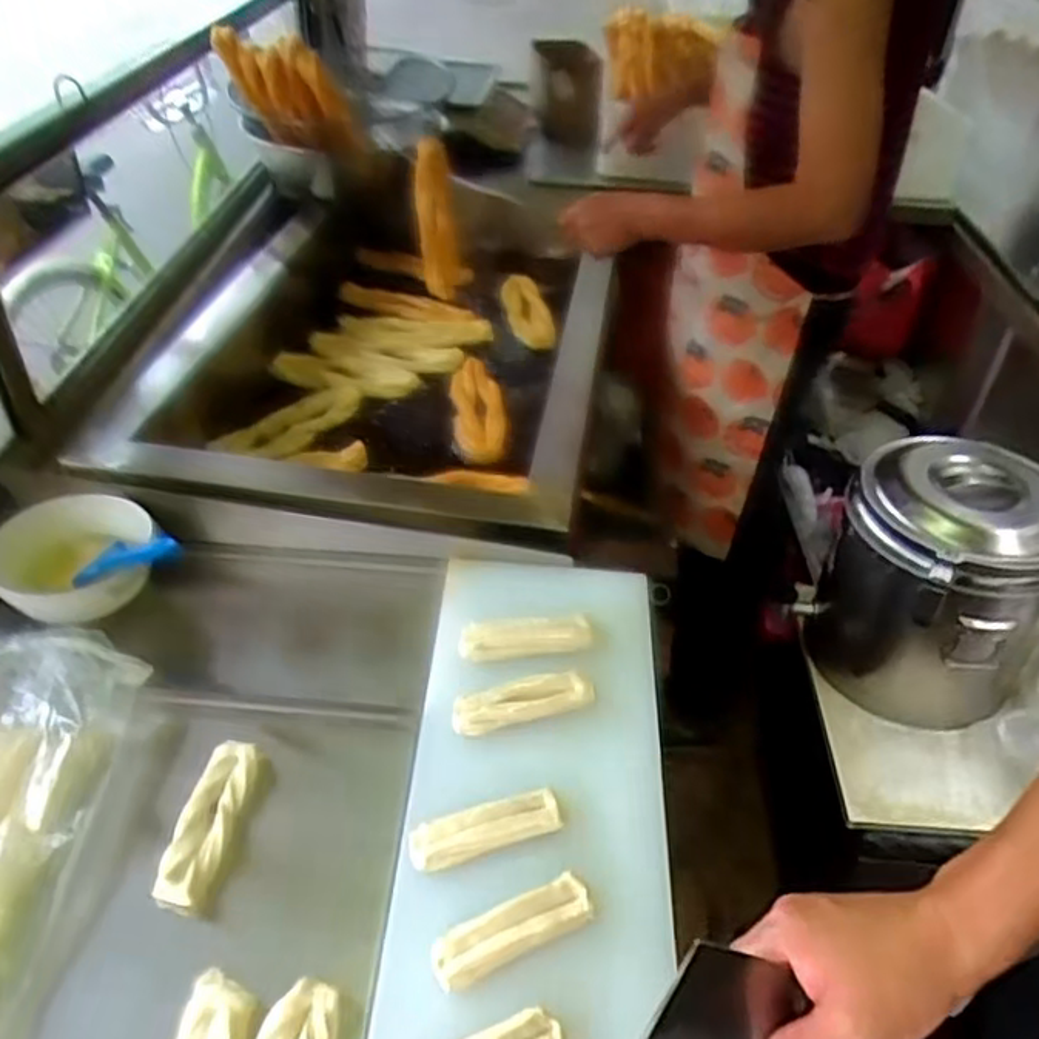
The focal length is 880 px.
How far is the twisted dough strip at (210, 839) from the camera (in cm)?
61.1
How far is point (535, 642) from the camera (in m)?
0.716
